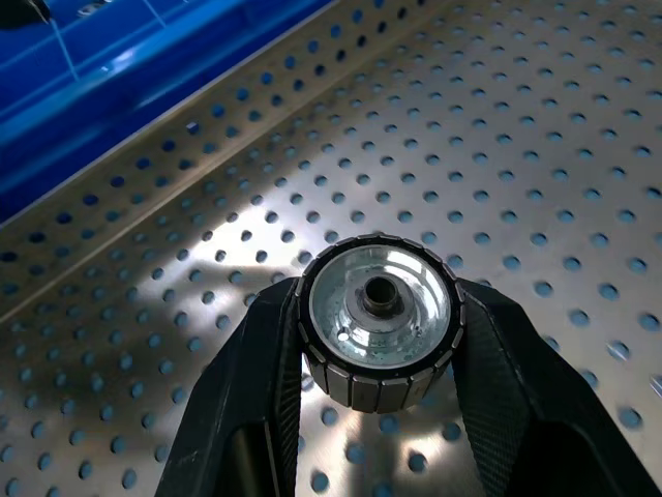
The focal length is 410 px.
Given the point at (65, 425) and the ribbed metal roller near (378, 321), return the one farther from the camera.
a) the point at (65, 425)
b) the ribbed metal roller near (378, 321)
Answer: a)
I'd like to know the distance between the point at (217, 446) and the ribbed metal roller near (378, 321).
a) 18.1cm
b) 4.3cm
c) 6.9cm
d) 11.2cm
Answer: b)
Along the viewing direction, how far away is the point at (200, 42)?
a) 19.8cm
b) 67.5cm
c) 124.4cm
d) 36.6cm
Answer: a)
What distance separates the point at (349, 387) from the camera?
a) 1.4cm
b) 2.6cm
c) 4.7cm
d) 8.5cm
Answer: d)
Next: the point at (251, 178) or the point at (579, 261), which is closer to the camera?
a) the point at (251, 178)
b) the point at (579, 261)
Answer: b)
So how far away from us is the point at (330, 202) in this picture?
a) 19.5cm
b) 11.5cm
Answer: a)
